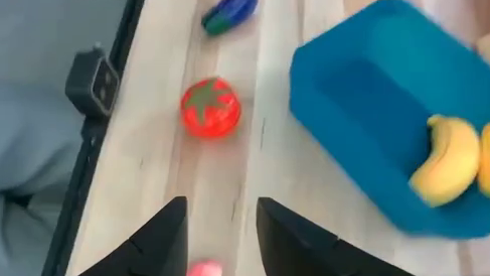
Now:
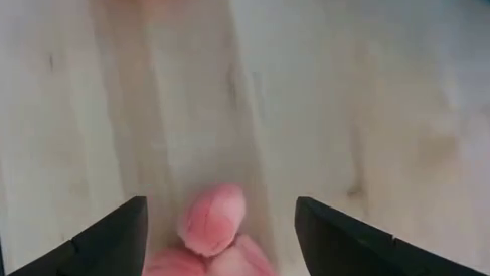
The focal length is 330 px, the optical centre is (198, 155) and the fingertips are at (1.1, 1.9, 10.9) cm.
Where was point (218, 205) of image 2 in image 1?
[206, 270]
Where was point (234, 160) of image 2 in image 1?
[223, 250]
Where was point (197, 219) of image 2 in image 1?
[193, 273]
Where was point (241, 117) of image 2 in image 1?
[234, 226]
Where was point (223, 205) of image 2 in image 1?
[209, 271]
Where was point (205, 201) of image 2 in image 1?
[200, 267]
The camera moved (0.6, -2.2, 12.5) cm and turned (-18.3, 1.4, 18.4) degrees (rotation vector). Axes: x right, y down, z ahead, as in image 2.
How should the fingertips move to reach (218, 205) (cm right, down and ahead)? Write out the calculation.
In image 1: (206, 270)
Lens distortion: small
Corrected for the turn = (206, 270) rotated by (18.3, -1.4, -18.4) degrees = (215, 155)
Parallax in y = 155 - 205 = -50 px
Pixels from centre = 155 - 155 = 0 px
Depth = (focal length * move down - pixels from centre * move ahead) / parallax = (330 * (-2.2) - 0 * 12.5) / (-50) = (-726 - 0) / (-50) = -726 / (-50) = 14.5 cm
Right of the camera = (x - centre x) * depth / focal length = (218 - 198) * 14.5 / 330 = 0.9 cm
Down from the camera = (y - centre y) * depth / focal length = (205 - 155) * 14.5 / 330 = 2.2 cm
From the fingertips = (right, down, depth) - fingertips = (0.9, 2.2, 14.5) - (1.1, 1.9, 10.9) = (-0.2, 0.3, 3.6) cm
Between the fingers? no
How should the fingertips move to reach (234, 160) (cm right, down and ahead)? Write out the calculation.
In image 1: (223, 250)
Lens distortion: small
Corrected for the turn = (223, 250) rotated by (18.3, -1.4, -18.4) degrees = (225, 133)
Parallax in y = 133 - 160 = -27 px
Pixels from centre = 133 - 155 = -22 px
Depth = (focal length * move down - pixels from centre * move ahead) / parallax = (330 * (-2.2) - (-22) * 12.5) / (-27) = (-726 - (-275)) / (-27) = -451 / (-27) = 16.7 cm
Right of the camera = (x - centre x) * depth / focal length = (234 - 198) * 16.7 / 330 = 1.8 cm
Down from the camera = (y - centre y) * depth / focal length = (160 - 155) * 16.7 / 330 = 0.3 cm
From the fingertips = (right, down, depth) - fingertips = (1.8, 0.3, 16.7) - (1.1, 1.9, 10.9) = (0.7, -1.6, 5.8) cm
Between the fingers? no
